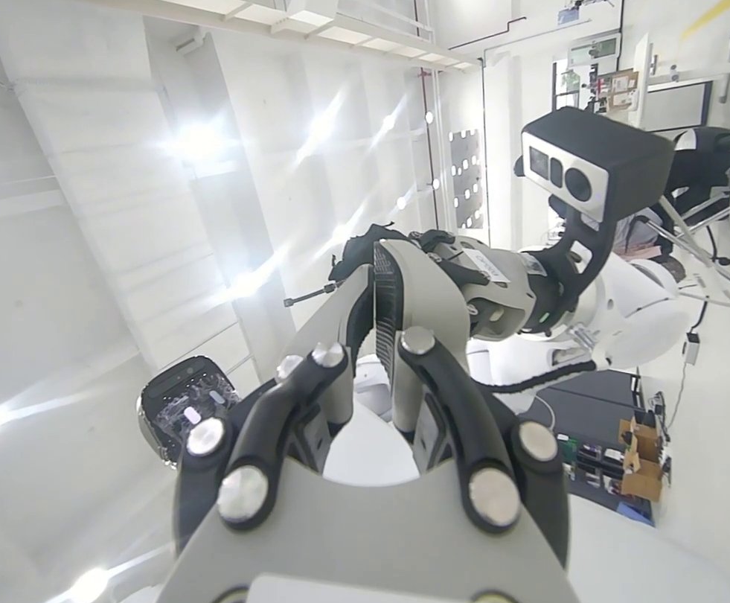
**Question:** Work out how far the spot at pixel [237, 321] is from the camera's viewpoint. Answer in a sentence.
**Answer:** Looking through the camera, the spot at pixel [237, 321] is about 548.3 cm away.

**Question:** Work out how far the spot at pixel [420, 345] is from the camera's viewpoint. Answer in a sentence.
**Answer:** Looking through the camera, the spot at pixel [420, 345] is about 9.2 cm away.

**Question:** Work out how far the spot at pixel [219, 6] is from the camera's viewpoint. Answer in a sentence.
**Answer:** Looking through the camera, the spot at pixel [219, 6] is about 395.5 cm away.

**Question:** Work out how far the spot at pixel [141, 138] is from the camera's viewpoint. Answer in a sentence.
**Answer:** Looking through the camera, the spot at pixel [141, 138] is about 410.0 cm away.

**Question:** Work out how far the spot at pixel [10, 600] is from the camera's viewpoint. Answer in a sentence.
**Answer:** Looking through the camera, the spot at pixel [10, 600] is about 411.8 cm away.

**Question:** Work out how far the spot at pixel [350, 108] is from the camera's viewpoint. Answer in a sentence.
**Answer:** Looking through the camera, the spot at pixel [350, 108] is about 580.2 cm away.

